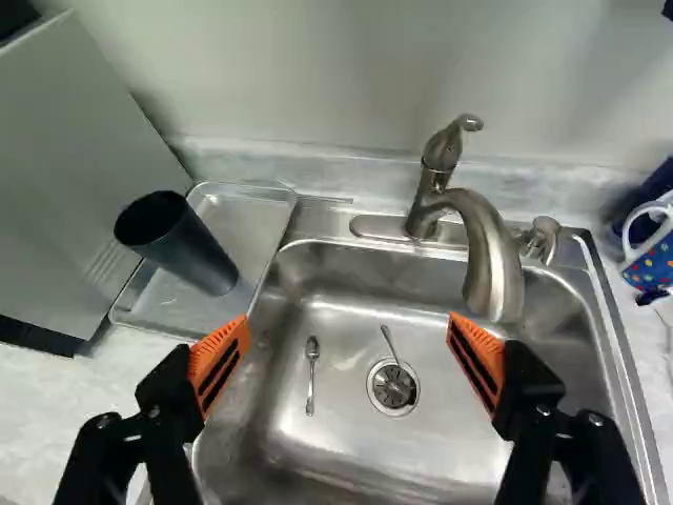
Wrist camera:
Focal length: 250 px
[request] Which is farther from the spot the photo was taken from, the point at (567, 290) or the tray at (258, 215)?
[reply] The tray at (258, 215)
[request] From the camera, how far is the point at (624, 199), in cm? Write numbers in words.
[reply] Forty-three centimetres
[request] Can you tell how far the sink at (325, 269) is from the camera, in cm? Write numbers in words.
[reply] Fifty-six centimetres
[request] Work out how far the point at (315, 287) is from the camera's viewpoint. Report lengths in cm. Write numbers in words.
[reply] Sixty-one centimetres
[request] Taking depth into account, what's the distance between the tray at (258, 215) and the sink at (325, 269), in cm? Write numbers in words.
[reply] Eighteen centimetres
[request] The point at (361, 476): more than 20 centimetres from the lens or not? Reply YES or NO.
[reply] YES
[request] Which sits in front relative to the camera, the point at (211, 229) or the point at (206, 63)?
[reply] The point at (206, 63)
